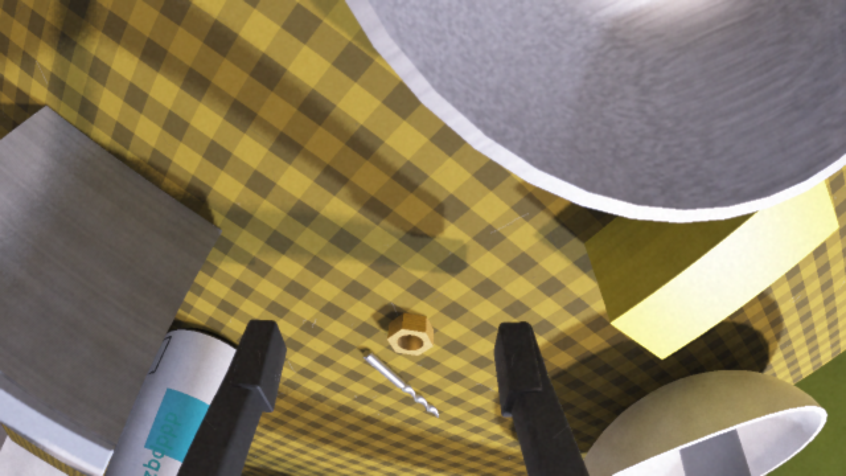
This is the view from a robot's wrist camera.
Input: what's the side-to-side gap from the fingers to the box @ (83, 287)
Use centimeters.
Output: Around 8.5 centimeters left.
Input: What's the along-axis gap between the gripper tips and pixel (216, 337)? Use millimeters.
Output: 33 millimeters ahead.
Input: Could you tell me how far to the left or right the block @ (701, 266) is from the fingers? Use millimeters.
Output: Approximately 85 millimeters right.
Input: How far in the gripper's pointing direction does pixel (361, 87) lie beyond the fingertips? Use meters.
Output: 0.035 meters more.
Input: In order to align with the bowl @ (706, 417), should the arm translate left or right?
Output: Looks like right.
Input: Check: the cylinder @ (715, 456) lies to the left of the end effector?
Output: no
